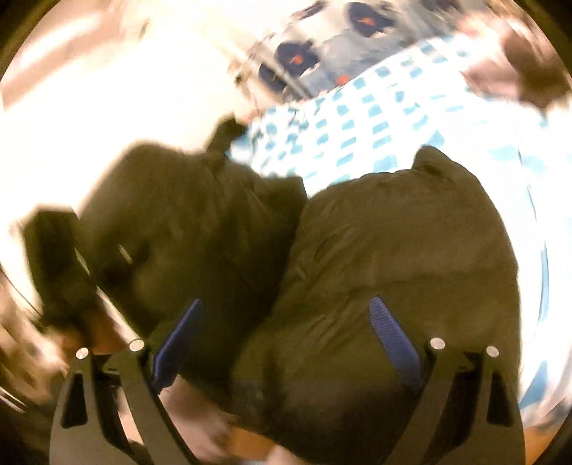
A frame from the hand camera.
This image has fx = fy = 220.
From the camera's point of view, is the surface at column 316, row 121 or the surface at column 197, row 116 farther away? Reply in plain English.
Of the surface at column 197, row 116 and the surface at column 316, row 121, the one with the larger depth is the surface at column 197, row 116.
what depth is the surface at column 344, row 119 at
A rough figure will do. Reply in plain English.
The distance from the camera to the surface at column 344, row 119 is 69 centimeters.
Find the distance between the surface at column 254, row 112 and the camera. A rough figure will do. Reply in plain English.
The camera sees the surface at column 254, row 112 at a depth of 122 centimeters.
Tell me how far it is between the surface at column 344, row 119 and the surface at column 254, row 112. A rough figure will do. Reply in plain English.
Between the surface at column 344, row 119 and the surface at column 254, row 112, the distance is 78 centimeters.
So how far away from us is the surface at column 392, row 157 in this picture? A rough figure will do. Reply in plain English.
The image puts the surface at column 392, row 157 at a depth of 40 centimeters.
